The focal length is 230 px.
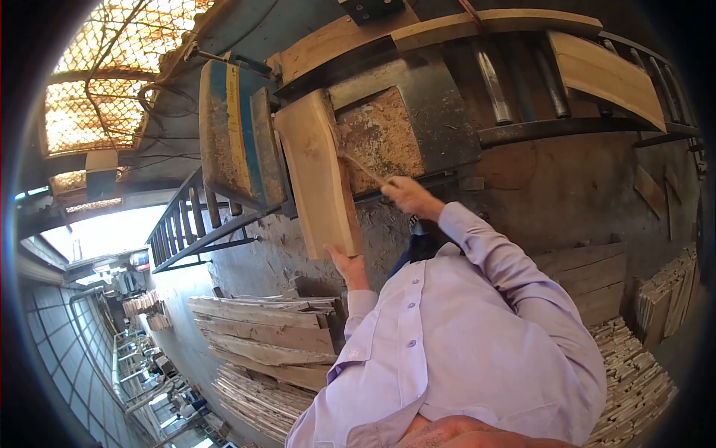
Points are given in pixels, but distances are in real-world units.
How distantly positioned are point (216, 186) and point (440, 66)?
2.179 ft

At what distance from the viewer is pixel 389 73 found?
539 millimetres

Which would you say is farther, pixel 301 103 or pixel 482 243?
pixel 301 103

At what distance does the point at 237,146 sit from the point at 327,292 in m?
1.543

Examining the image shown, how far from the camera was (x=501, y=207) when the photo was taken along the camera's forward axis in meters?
1.314

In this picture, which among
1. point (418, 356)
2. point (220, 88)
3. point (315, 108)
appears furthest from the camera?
point (315, 108)

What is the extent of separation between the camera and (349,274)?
1.996 feet

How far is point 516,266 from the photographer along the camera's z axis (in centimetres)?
35.0

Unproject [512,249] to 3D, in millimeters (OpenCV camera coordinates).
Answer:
(281, 27, 369)

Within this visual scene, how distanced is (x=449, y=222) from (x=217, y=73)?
752 mm

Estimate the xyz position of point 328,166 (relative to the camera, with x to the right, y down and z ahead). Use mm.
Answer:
(-105, -199, 635)

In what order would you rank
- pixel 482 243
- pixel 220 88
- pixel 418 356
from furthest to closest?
pixel 220 88 → pixel 482 243 → pixel 418 356

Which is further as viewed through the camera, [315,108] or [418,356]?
[315,108]

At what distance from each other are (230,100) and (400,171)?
1.768 feet

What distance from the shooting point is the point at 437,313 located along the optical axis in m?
0.300

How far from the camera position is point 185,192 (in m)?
1.138

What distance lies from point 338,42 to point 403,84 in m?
0.326

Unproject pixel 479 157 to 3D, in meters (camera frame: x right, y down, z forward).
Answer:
(0.295, -0.201, 0.511)

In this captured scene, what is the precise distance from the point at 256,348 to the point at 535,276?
93.32 inches

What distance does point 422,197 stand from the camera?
0.470 metres

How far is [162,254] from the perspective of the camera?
1.554 meters

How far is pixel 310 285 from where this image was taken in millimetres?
1917

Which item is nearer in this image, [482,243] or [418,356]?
[418,356]
